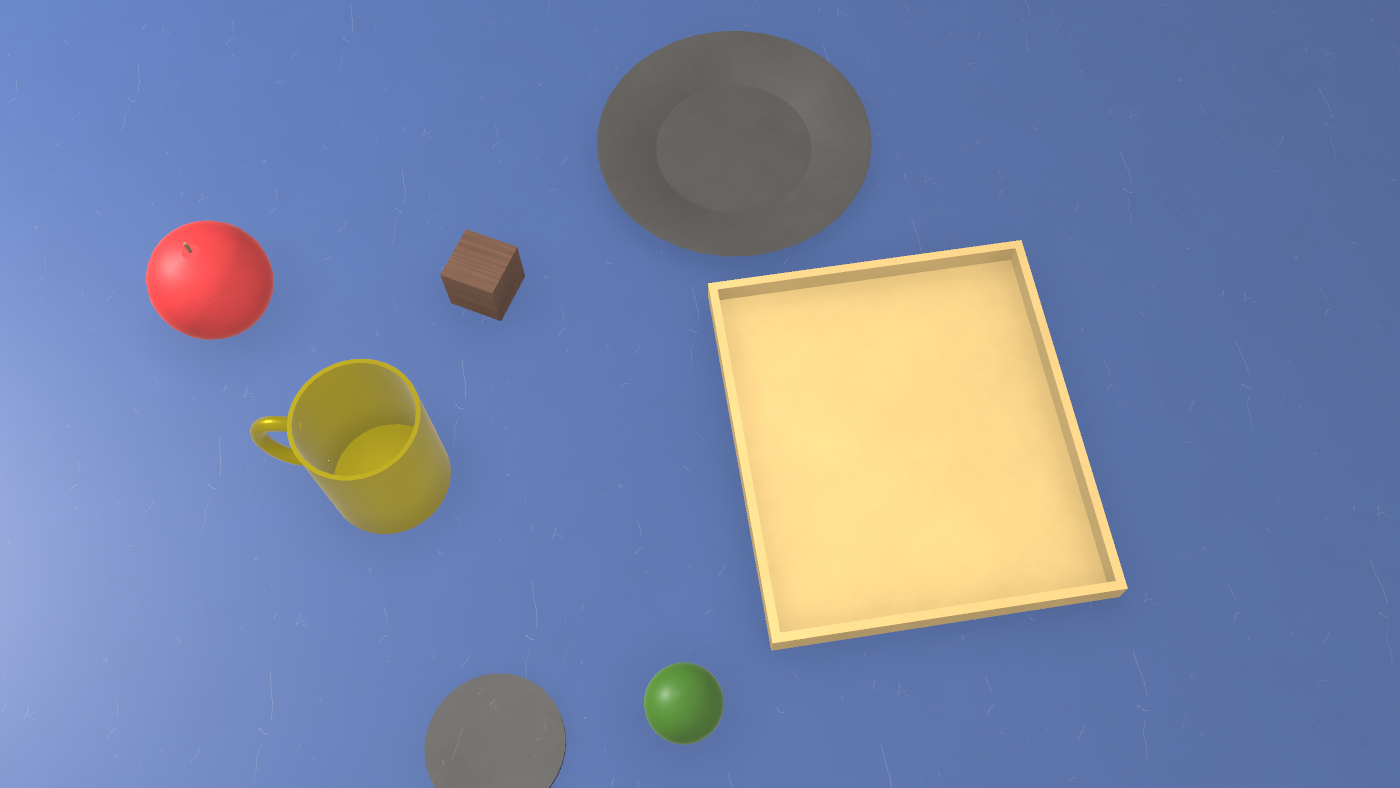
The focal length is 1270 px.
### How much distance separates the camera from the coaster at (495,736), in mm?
I'd say 796 mm.

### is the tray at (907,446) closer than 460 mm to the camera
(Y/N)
N

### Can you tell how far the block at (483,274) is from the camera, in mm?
The camera is 896 mm from the block at (483,274).

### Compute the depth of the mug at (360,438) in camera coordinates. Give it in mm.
I'd say 884 mm.

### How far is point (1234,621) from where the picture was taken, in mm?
Approximately 826 mm.

